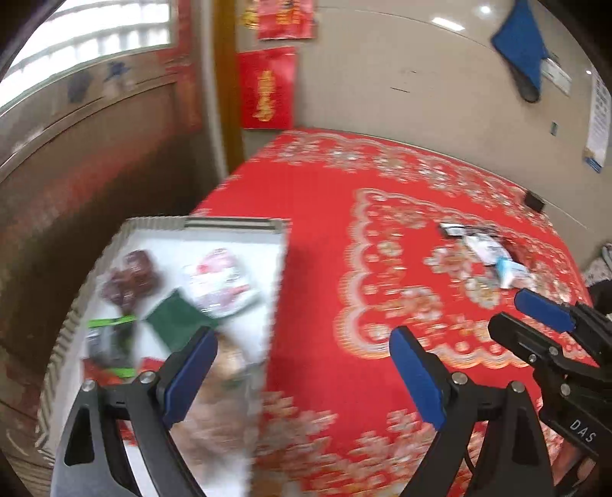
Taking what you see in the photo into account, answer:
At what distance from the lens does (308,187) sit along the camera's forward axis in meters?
0.359

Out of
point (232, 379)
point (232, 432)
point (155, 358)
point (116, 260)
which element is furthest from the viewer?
point (116, 260)

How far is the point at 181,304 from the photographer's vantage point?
192 millimetres

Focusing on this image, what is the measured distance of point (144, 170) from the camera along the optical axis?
0.387 meters

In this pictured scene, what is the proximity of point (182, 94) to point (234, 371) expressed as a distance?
1.962ft

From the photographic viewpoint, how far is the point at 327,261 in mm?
256

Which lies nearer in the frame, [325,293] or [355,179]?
[325,293]

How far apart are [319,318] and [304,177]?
261mm

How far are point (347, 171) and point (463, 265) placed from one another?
25.8 cm

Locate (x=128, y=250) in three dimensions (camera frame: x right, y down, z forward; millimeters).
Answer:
(-229, -16, 249)

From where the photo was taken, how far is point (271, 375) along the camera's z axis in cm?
17.3

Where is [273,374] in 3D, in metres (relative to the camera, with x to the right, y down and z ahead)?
(-0.023, 0.090, 0.173)

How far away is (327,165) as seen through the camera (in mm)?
418

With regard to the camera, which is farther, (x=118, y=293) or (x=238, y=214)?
(x=238, y=214)

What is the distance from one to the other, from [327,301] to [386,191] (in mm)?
241

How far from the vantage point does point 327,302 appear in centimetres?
22.1

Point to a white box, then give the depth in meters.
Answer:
[237, 226], 0.252 meters

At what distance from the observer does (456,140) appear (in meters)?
0.502
